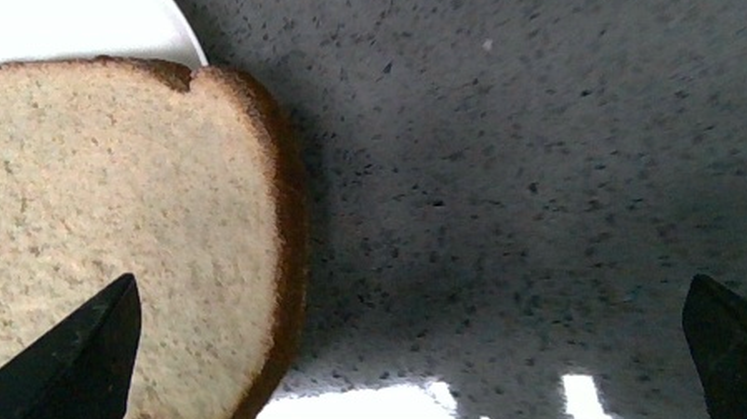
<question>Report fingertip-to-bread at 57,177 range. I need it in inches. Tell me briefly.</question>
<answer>The bread at 57,177 sits 4.7 in from the gripper's fingertips.</answer>
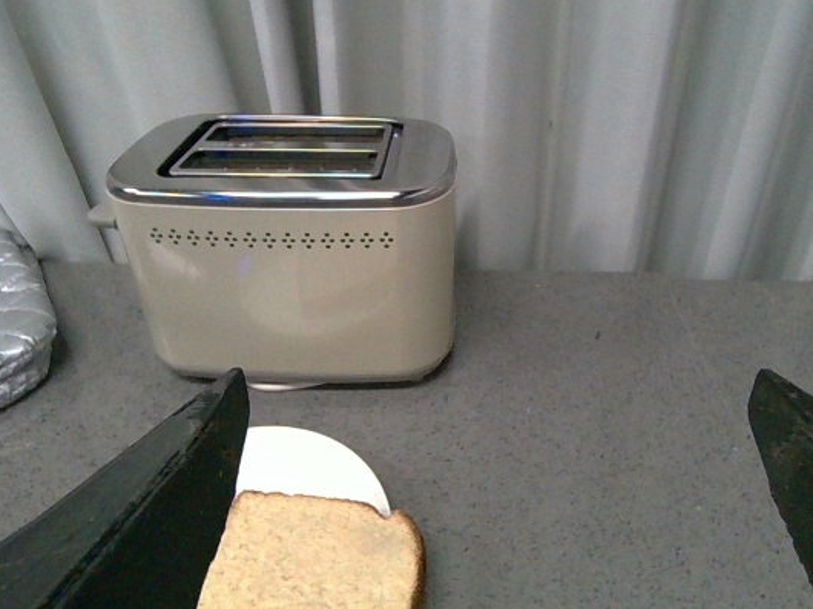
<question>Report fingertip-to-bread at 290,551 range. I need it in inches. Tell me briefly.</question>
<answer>The bread at 290,551 sits 12.3 in from the gripper's fingertips.</answer>
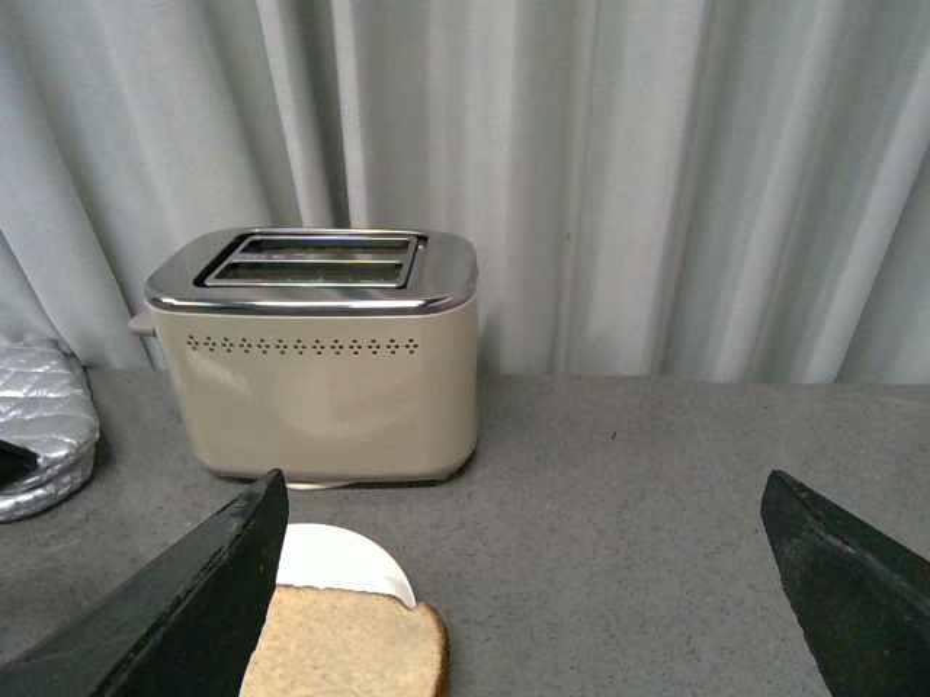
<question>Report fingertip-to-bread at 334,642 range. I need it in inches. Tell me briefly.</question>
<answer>The bread at 334,642 sits 12.1 in from the gripper's fingertips.</answer>
